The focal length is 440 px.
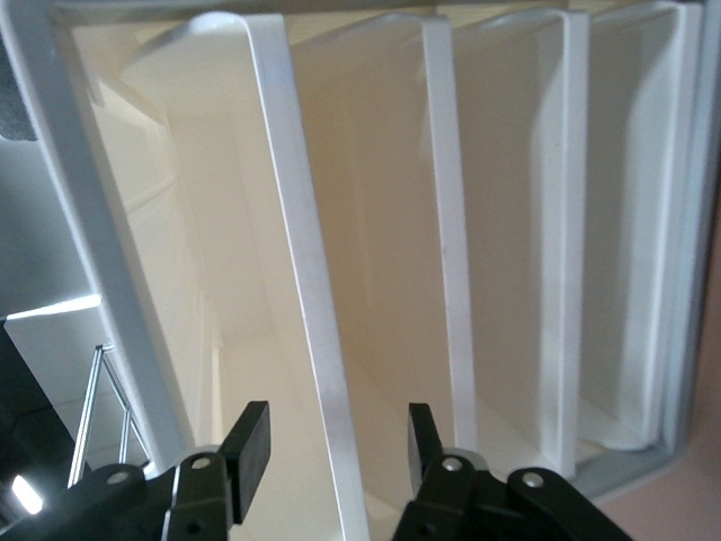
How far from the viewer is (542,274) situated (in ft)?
0.770

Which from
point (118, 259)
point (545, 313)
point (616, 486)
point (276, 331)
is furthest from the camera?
point (276, 331)

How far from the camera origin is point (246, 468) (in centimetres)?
13.2

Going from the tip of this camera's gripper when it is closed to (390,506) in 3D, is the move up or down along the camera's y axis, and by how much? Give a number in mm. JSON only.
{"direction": "down", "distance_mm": 74}

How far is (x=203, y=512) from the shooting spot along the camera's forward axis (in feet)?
0.296

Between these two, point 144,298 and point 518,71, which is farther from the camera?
point 518,71

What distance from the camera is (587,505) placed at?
97 mm

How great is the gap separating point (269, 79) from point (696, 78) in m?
0.209

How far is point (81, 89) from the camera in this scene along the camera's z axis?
134 millimetres

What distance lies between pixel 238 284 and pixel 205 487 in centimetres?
40.1

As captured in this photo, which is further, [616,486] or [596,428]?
[596,428]

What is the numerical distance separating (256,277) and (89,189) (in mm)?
362

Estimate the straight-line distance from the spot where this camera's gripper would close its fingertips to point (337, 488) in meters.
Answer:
0.036

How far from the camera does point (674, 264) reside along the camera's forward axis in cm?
23.8

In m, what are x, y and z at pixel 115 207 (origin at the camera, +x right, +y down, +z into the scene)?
(-0.081, -0.022, 0.141)

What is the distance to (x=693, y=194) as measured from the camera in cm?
22.5

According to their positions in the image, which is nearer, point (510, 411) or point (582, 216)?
point (582, 216)

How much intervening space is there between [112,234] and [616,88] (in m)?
0.260

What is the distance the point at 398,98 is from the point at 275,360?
0.330 metres

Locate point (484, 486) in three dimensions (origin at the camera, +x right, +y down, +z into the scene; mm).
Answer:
(31, 54, 112)

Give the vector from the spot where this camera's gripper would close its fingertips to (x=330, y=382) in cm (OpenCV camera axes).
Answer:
(-0.2, -2.1, 0.4)

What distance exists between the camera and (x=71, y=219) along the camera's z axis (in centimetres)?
13.5

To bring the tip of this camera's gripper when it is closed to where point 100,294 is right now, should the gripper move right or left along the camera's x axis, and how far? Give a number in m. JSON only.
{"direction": "left", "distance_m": 0.076}

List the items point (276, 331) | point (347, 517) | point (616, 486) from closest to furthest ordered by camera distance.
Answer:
1. point (347, 517)
2. point (616, 486)
3. point (276, 331)

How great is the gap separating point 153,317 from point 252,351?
338mm

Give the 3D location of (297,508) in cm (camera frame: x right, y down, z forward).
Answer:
(-4.1, 14.6, 27.1)

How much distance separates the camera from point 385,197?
0.241 meters
